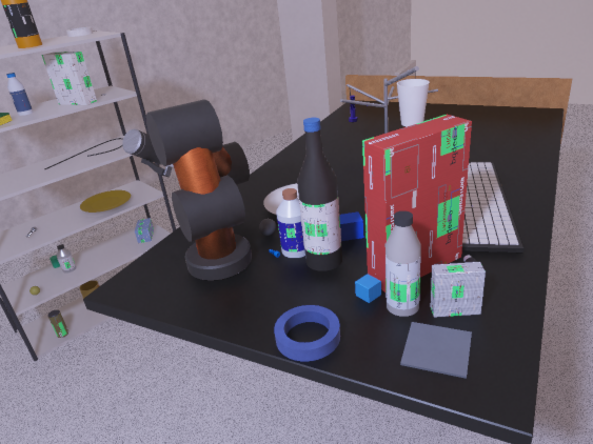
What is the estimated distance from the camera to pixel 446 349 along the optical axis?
73.5 centimetres

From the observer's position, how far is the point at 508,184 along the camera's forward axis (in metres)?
1.203

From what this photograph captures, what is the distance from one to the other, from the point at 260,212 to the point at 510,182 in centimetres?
64.6

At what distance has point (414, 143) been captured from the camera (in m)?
0.763

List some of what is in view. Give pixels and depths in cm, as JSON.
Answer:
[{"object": "bottle", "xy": [319, 203], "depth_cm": 88.5}, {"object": "can", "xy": [139, 145], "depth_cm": 123.3}, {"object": "box", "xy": [417, 186], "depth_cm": 80.6}, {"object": "block", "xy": [368, 288], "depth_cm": 84.2}]

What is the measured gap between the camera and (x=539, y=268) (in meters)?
0.890

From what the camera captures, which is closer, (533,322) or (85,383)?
(533,322)

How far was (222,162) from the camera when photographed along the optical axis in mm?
1067

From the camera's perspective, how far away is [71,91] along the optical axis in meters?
2.030

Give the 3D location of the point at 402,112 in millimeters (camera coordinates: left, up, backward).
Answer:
(-267, 276, -1187)

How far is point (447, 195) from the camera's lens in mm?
853

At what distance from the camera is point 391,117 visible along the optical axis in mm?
1772

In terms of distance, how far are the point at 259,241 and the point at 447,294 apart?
0.457 meters

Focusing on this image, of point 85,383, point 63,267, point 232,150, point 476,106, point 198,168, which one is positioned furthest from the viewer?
point 63,267

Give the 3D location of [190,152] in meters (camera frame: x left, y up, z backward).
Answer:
(0.199, 0.131, -0.898)

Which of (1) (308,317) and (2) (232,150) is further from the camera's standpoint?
(2) (232,150)

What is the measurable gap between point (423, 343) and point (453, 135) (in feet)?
1.149

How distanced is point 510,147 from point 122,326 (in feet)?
6.227
